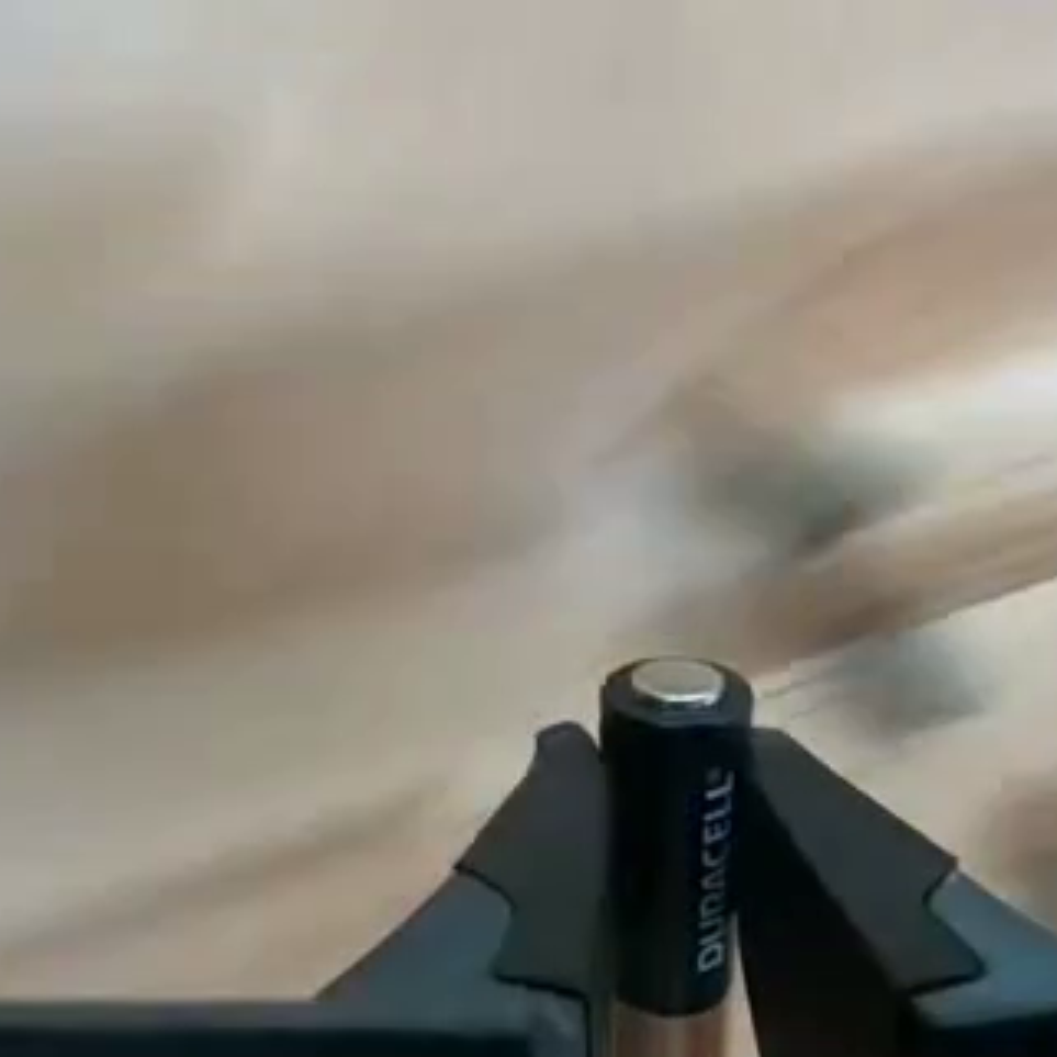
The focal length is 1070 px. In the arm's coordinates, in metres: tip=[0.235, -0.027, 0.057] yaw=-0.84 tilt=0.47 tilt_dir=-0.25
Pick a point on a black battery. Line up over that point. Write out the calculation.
Black battery: pixel (673, 864)
Where the gripper would land: (468, 674)
Error right in the picture ≈ -0.008 m (measured parallel to the ground, though from here the point appears right of the landing spot)
Error up in the picture ≈ -0.003 m
Picture right, in the arm's axes = (cos(yaw), sin(yaw)) = (cos(-0.84), sin(-0.84)) = (0.667, -0.745)
Picture up, in the arm's axes = (-sin(yaw), cos(yaw)) = (0.745, 0.667)
Move = error right × picture right + error up × picture up = -0.008 × (0.667, -0.745) + (-0.003) × (0.745, 0.667) = (-0.008, 0.004) m
New position = tip + move = (0.235, -0.027) + (-0.008, 0.004) = (0.227, -0.023) m
Length of the move = √((-0.008)² + 0.004²) = 0.009 m
Already lined up (within 0.02 m)? 0.009 < 0.02, so yes
